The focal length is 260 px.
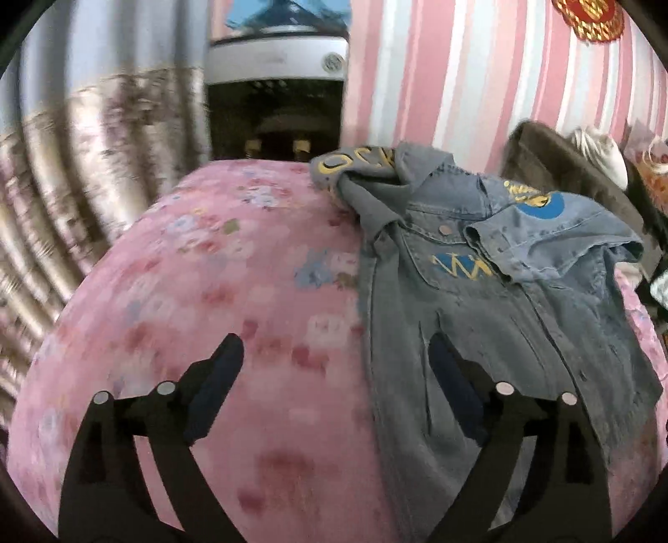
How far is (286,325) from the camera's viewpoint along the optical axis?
0.676 feet

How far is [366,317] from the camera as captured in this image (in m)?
0.21

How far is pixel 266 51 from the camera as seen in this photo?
416mm

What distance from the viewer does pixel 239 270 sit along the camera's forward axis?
9.82 inches

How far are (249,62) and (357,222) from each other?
0.49 meters

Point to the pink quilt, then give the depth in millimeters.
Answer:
[217,293], 224 millimeters

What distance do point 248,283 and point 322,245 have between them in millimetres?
95

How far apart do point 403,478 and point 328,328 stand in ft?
0.43

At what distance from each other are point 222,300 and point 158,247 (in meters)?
0.13

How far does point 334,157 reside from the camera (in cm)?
30.3

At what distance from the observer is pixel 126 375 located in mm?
146

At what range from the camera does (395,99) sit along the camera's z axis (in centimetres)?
73.0

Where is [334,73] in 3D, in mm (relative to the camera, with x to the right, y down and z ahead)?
(3, -432, 455)

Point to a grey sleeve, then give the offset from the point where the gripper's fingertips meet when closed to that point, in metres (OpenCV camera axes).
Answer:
[359,167], offset (0.031, -0.152, 0.155)

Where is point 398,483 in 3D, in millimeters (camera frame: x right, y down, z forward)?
(40, 133, 114)

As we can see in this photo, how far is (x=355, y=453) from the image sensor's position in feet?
0.44

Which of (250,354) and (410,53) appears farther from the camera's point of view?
(410,53)

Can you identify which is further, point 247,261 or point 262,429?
point 247,261

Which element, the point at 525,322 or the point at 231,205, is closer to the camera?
the point at 525,322
